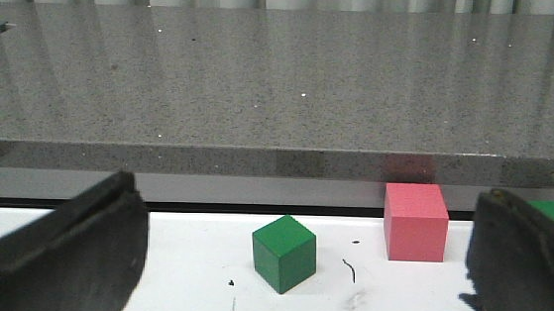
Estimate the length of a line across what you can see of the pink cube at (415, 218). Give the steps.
Physical size ≈ 8.1 cm
Endpoints: (414, 259), (417, 184)
Size in pixels = √((417 - 414)² + (259 - 184)²) = 75 px
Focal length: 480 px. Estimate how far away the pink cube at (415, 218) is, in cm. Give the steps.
Depth = focal length × physical size / size in pixels = 480 × 8.1 / 75 = 51.8 cm
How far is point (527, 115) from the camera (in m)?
0.644
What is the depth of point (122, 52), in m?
0.847
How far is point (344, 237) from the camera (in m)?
0.566
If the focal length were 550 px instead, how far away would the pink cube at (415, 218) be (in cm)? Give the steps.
Depth = focal length × physical size / size in pixels = 550 × 8.1 / 75 = 59.4 cm
